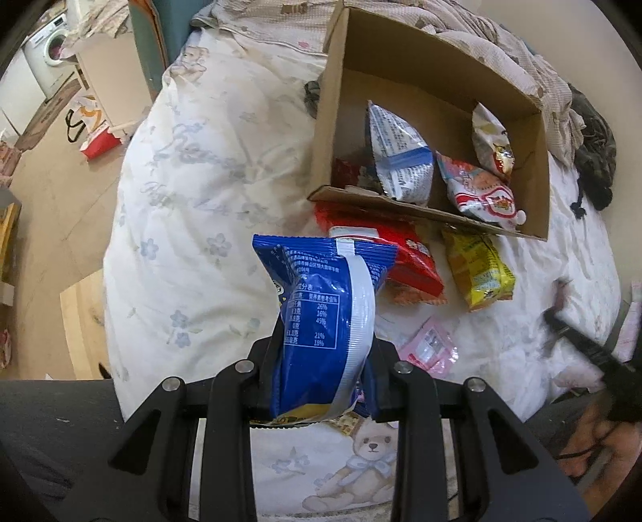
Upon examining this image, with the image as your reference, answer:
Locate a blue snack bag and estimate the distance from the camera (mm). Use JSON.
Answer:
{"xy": [324, 317], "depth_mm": 85}

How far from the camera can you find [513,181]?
0.261 metres

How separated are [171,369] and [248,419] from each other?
0.157 metres

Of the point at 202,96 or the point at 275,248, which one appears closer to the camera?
the point at 275,248

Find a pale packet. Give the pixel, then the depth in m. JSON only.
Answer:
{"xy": [491, 140], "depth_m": 0.217}

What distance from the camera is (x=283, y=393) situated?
77mm

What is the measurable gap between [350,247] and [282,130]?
0.753 ft

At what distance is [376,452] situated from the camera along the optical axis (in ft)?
0.564

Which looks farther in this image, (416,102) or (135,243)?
(416,102)

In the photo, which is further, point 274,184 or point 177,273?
point 274,184

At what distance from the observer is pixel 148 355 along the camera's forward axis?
0.538ft

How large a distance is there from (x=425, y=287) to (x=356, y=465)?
174mm

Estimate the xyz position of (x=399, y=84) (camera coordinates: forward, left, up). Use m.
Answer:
(0.250, -0.099, 0.222)

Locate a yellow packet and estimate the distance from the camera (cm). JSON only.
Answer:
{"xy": [477, 269], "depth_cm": 22.0}

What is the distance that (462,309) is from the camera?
0.796 feet

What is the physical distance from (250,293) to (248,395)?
142 millimetres

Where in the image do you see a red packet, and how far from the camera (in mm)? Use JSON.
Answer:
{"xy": [413, 260], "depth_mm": 172}

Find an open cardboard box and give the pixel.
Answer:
(538, 169)

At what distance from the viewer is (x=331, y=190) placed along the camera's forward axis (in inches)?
6.20

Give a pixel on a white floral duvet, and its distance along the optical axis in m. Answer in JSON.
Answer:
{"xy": [192, 225], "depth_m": 0.209}

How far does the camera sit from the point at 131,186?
21.5 centimetres

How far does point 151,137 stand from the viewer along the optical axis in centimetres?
24.0

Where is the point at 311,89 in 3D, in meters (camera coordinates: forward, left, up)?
(0.270, 0.015, 0.219)
